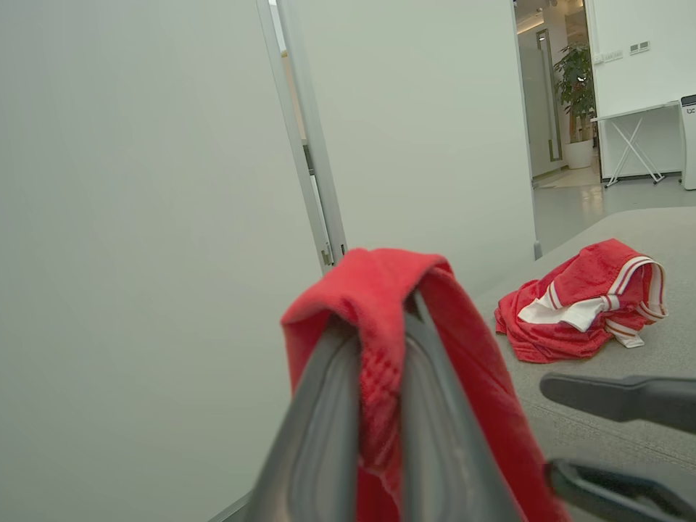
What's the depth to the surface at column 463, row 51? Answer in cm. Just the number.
103.7
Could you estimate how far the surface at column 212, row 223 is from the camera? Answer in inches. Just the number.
25.9
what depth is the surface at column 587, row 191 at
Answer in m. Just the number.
3.229
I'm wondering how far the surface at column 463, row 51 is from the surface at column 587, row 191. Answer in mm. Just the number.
2927
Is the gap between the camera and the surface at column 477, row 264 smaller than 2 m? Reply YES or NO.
YES
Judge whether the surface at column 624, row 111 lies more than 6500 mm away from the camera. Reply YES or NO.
NO
